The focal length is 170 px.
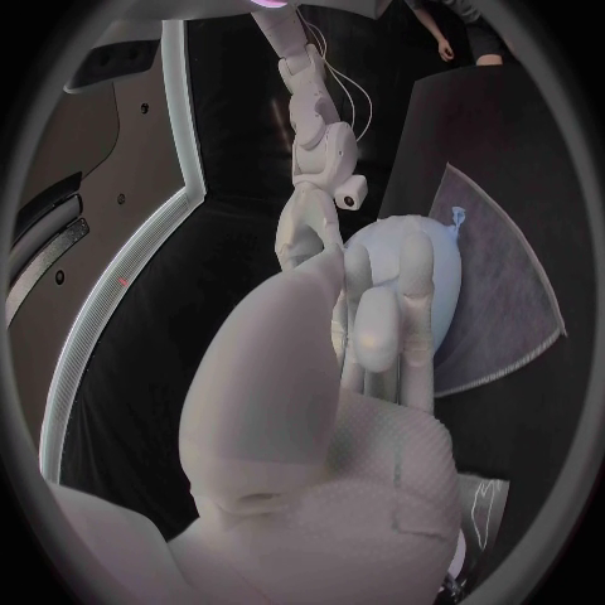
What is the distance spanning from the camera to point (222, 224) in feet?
4.175

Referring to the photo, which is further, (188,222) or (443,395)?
(188,222)

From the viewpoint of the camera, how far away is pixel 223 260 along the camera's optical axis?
43.17 inches

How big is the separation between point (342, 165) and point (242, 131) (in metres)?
1.249

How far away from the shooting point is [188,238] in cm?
121.7

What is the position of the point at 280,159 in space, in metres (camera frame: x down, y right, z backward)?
(-0.815, -0.175, -1.051)

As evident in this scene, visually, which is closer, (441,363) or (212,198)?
(441,363)

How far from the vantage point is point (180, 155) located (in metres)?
1.042

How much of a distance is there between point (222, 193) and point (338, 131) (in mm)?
1643

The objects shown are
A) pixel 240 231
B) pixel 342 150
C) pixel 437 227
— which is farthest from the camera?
pixel 240 231

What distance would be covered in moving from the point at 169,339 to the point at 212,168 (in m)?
1.279

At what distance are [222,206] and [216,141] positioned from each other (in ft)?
1.580

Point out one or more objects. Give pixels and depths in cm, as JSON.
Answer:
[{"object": "mask-covered balloon", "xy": [448, 271], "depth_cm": 13.4}]

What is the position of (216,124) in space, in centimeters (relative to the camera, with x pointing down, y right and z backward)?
(-116.3, -72.1, -98.9)

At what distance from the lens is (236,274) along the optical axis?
1.042 m

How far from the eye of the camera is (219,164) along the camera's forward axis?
1.239 m

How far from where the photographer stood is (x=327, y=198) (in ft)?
0.761

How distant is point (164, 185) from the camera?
1016 millimetres
